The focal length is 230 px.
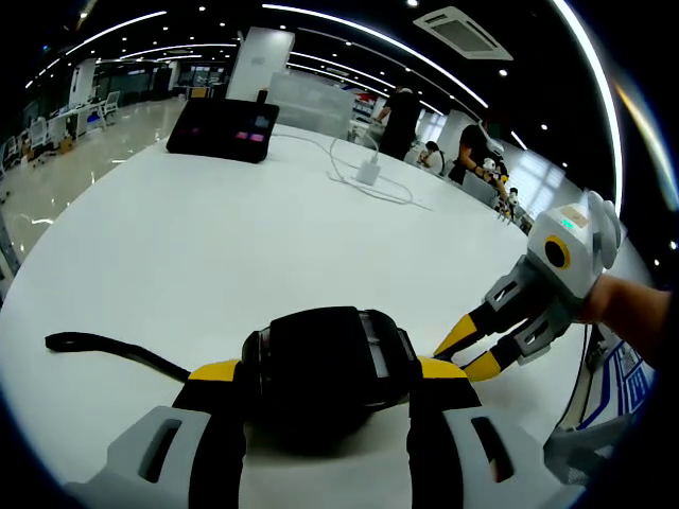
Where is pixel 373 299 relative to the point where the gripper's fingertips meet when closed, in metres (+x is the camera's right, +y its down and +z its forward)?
(0.039, -0.015, 0.117)

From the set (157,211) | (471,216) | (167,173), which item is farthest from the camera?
(471,216)

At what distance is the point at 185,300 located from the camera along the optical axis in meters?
0.154

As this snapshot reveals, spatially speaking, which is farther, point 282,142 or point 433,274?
point 282,142

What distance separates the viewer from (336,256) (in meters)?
0.268

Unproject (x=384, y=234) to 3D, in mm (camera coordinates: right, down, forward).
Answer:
(81, -37, 353)

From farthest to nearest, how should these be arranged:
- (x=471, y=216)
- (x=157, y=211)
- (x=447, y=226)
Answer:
(x=471, y=216)
(x=447, y=226)
(x=157, y=211)

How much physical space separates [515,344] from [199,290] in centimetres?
27.2

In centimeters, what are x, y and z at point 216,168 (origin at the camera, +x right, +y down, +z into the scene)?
(-21.6, -16.5, 35.1)

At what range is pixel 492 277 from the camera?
0.398 metres

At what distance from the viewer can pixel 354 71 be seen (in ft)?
14.795

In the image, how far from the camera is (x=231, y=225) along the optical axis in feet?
0.807

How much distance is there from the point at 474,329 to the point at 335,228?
221mm

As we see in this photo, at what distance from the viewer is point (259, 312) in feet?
0.574

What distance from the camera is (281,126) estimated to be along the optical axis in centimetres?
84.3

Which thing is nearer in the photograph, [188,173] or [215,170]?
[188,173]

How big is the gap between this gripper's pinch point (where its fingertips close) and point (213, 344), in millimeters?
94

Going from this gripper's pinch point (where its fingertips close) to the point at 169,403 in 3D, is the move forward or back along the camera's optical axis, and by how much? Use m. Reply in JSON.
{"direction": "back", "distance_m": 0.025}

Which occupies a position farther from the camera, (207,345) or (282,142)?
(282,142)

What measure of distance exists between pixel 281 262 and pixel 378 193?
35.6cm

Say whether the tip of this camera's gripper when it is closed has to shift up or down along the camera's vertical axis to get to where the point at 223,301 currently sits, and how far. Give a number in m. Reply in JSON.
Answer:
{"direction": "up", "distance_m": 0.022}

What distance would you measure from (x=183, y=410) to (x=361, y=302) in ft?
0.621

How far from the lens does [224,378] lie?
0.078 m

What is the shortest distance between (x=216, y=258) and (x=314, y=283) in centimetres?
10.1

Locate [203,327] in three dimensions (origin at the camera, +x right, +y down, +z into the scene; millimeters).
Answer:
(-99, 53, 145)

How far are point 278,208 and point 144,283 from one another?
207 millimetres

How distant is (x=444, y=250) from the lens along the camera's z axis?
1.298ft
